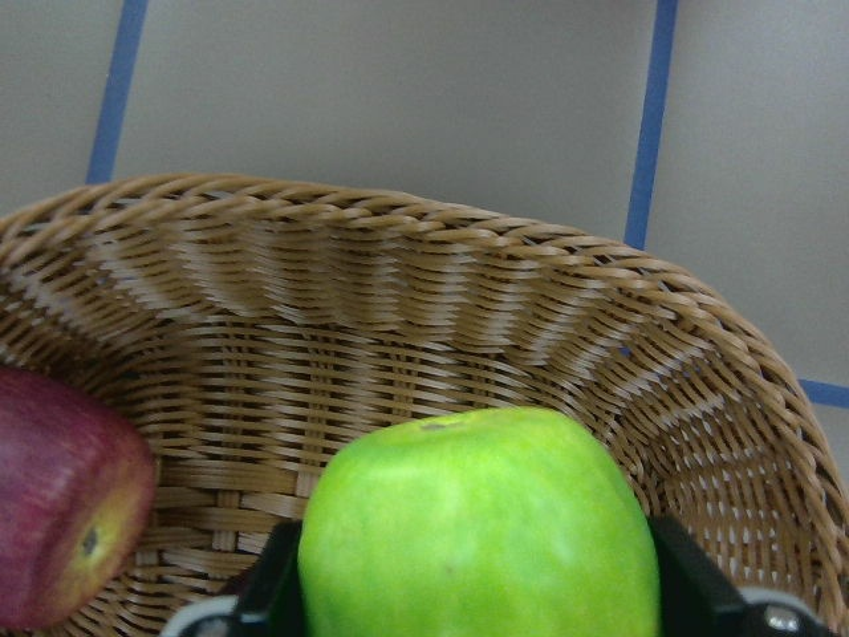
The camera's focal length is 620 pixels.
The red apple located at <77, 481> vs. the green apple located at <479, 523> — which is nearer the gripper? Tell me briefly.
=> The green apple is closer.
